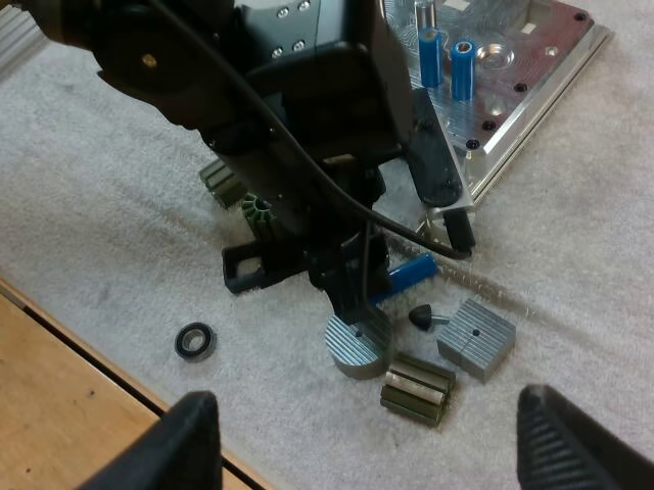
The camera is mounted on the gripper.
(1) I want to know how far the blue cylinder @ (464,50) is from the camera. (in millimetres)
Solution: approximately 481 millimetres
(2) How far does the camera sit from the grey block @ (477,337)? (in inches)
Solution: approximately 17.1 inches
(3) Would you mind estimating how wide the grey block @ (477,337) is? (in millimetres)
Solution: approximately 44 millimetres
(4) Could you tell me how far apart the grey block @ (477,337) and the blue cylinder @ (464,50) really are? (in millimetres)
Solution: approximately 220 millimetres
